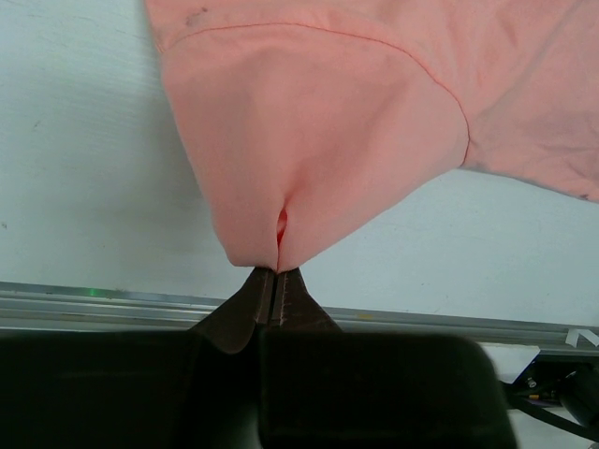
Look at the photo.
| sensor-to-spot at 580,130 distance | 28.5 centimetres |
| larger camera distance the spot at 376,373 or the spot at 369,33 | The spot at 369,33 |
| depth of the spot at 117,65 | 19.9 centimetres |
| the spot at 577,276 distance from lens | 40.0 centimetres |
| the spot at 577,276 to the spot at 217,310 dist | 45.4 centimetres |
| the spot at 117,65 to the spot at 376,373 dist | 22.1 centimetres |
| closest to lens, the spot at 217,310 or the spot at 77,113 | The spot at 217,310 |
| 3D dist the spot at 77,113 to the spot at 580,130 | 35.7 centimetres |
